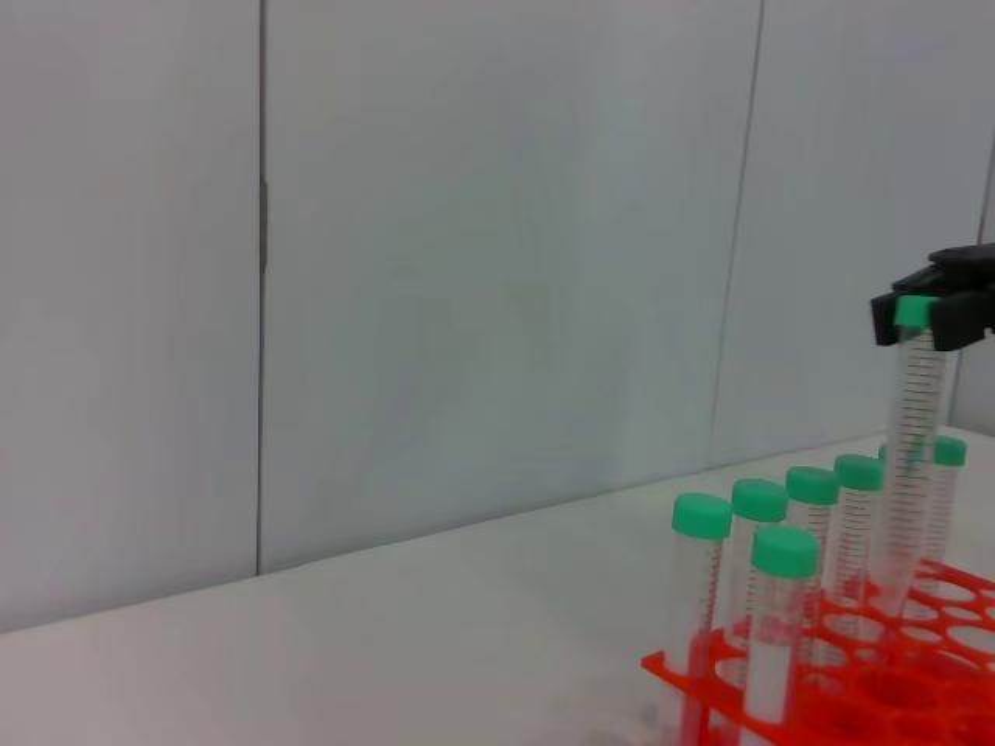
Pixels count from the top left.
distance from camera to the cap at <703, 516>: 13.6 inches
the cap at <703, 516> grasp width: 0.8 inches
